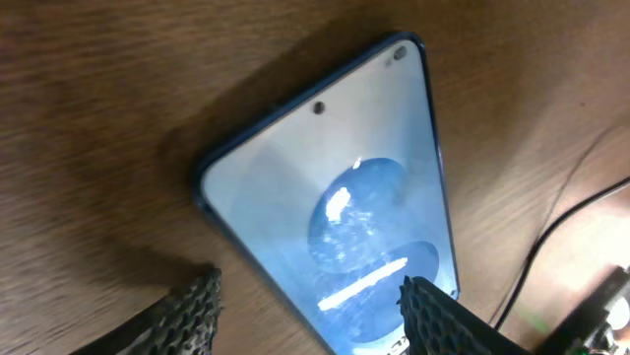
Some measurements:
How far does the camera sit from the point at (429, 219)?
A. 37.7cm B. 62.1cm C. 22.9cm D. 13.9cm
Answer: D. 13.9cm
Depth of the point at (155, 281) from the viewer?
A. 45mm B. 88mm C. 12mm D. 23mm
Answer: B. 88mm
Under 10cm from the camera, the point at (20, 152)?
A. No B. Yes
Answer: B. Yes
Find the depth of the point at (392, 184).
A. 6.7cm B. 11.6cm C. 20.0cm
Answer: B. 11.6cm
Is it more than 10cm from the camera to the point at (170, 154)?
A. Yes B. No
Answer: B. No
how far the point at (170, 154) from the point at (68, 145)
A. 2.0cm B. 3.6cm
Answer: A. 2.0cm
